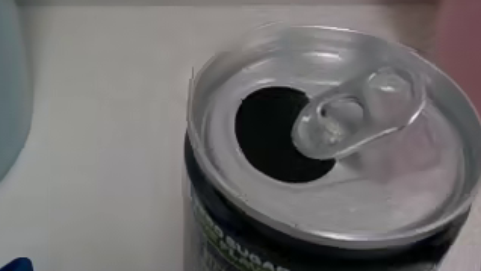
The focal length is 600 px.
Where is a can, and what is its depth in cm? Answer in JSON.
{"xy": [315, 199], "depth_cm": 9.1}
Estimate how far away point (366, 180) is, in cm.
9.5
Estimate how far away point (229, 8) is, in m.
0.310
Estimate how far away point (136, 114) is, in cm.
24.5
